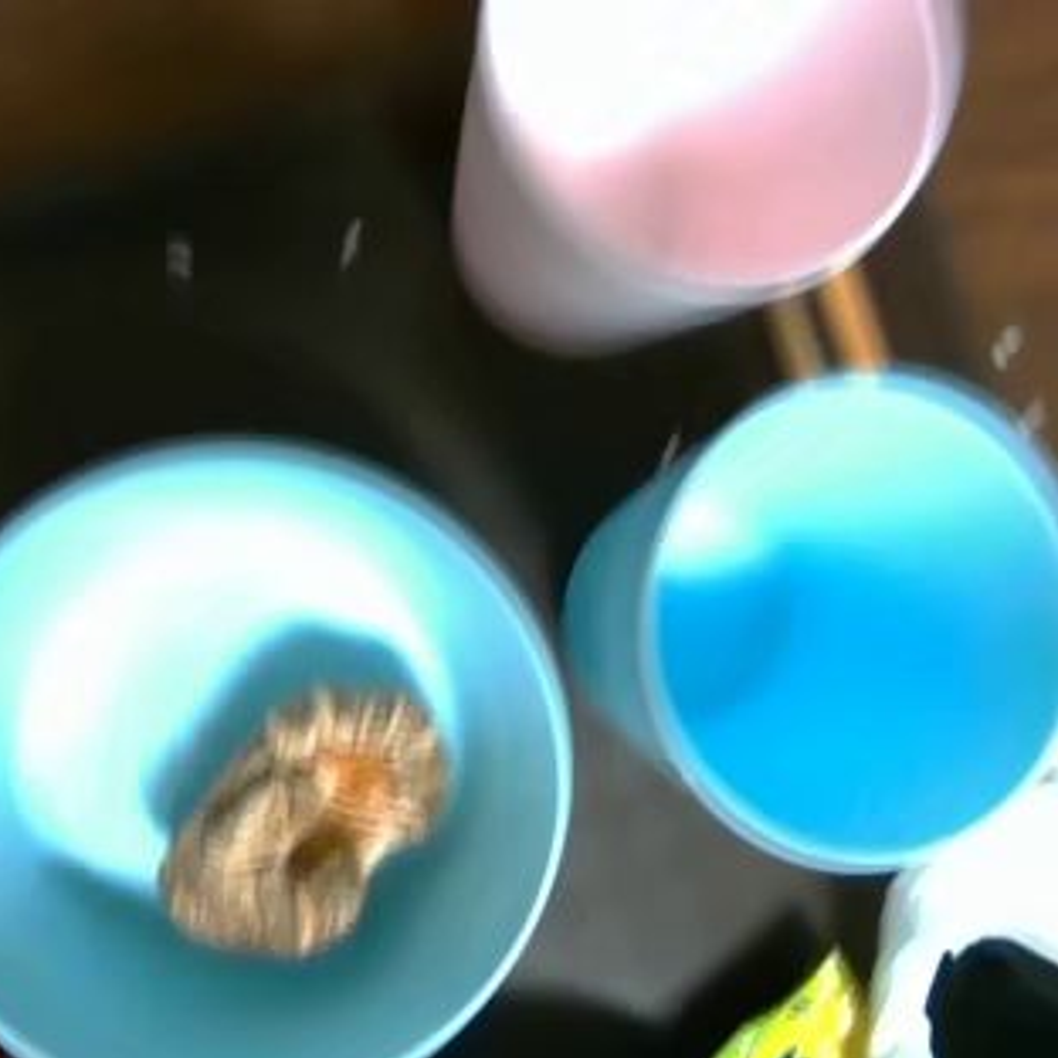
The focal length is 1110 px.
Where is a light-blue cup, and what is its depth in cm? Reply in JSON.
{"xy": [835, 608], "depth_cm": 22.8}
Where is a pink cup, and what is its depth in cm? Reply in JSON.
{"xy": [700, 133], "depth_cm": 18.3}
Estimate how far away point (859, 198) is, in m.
0.17
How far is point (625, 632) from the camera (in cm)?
17.9
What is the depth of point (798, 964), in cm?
26.0
